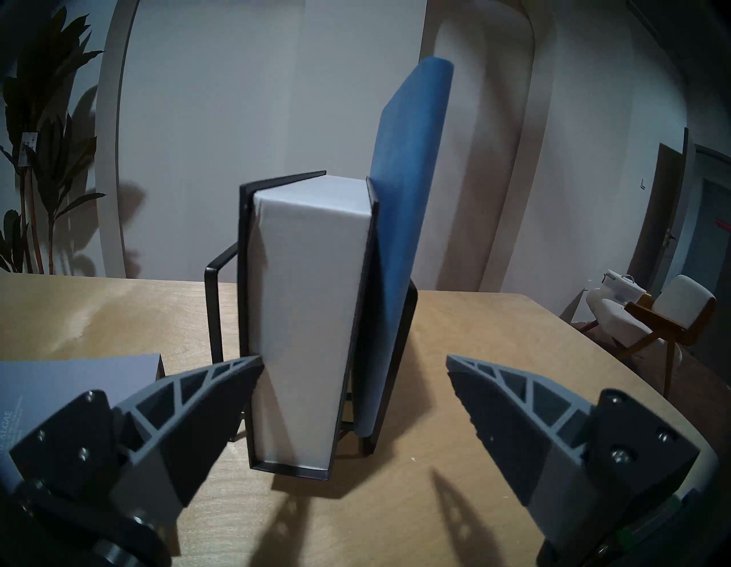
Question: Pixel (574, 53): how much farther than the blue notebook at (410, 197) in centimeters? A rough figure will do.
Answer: 105 centimeters

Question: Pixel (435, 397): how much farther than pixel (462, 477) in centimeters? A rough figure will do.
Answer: 8 centimeters

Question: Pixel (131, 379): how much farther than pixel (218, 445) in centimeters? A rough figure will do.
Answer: 10 centimeters

